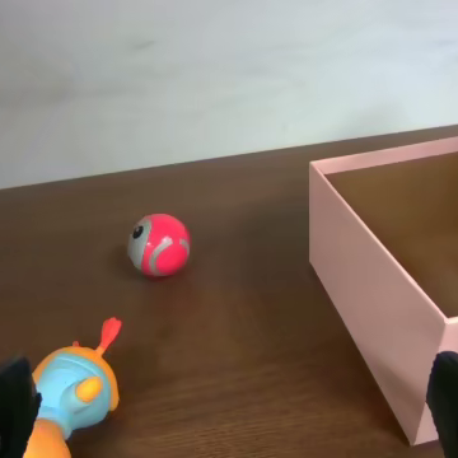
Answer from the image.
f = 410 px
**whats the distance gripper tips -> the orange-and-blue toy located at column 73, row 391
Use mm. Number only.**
190

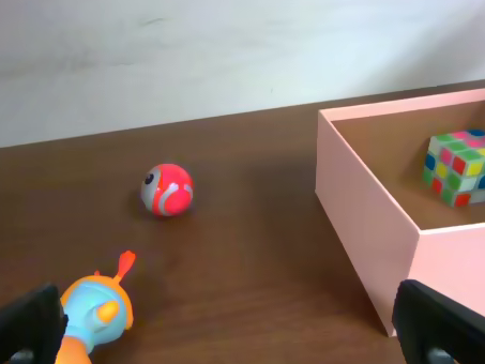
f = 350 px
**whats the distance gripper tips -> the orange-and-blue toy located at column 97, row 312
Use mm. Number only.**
188

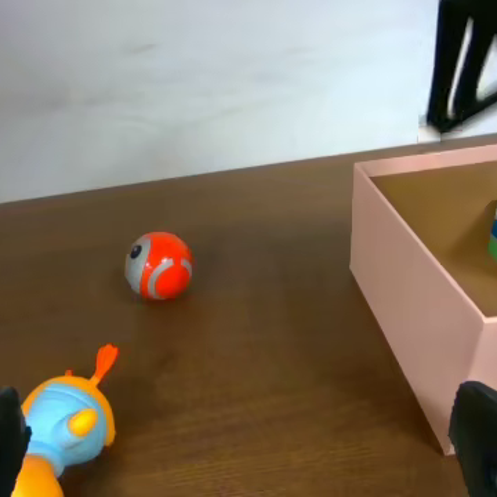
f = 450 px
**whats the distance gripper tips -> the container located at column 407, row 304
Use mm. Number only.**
219

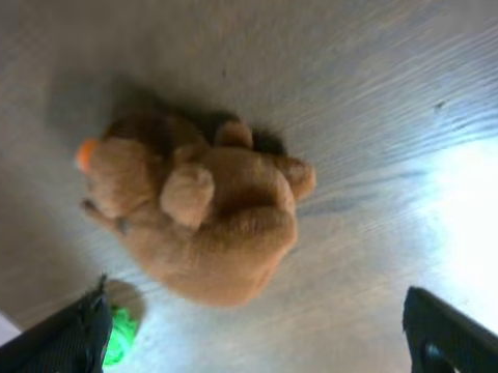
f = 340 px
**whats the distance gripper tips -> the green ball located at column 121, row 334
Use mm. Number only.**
216

